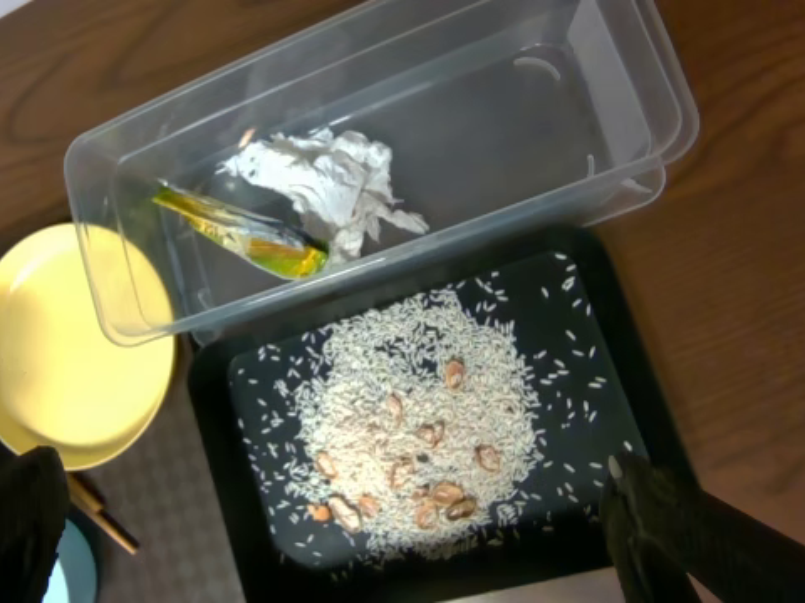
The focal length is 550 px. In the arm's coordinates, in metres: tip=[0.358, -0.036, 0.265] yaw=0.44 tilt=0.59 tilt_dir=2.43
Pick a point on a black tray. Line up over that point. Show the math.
Black tray: pixel (524, 265)
Where the gripper would land: (437, 394)
Error right in the picture ≈ 0.056 m
Error up in the picture ≈ 0.083 m
Picture right, in the arm's axes = (cos(yaw), sin(yaw)) = (cos(0.44), sin(0.44)) = (0.905, 0.426)
Picture up, in the arm's axes = (-sin(yaw), cos(yaw)) = (-0.426, 0.905)
Move = error right · picture right + error up · picture up = 0.056 · (0.905, 0.426) + 0.083 · (-0.426, 0.905) = (0.015, 0.099) m
Goal = tip + move = (0.358, -0.036) + (0.015, 0.099) = (0.373, 0.063) m
Distance to move = √(0.015² + 0.099²) = 0.100 m
Lined up already (within 0.02 m)? 0.100 ≥ 0.02, so no
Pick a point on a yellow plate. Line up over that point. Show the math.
Yellow plate: pixel (69, 387)
Where the gripper would land: (437, 394)
Error right in the picture ≈ -0.285 m
Error up in the picture ≈ -0.002 m
Picture right, in the arm's axes = (cos(yaw), sin(yaw)) = (cos(0.44), sin(0.44)) = (0.905, 0.426)
Picture up, in the arm's axes = (-sin(yaw), cos(yaw)) = (-0.426, 0.905)
Move = error right · picture right + error up · picture up = -0.285 · (0.905, 0.426) + (-0.002) · (-0.426, 0.905) = (-0.257, -0.123) m
Goal = tip + move = (0.358, -0.036) + (-0.257, -0.123) = (0.101, -0.159) m
Distance to move = √((-0.257)² + (-0.123)²) = 0.285 m
Lined up already (within 0.02 m)? 0.285 ≥ 0.02, so no
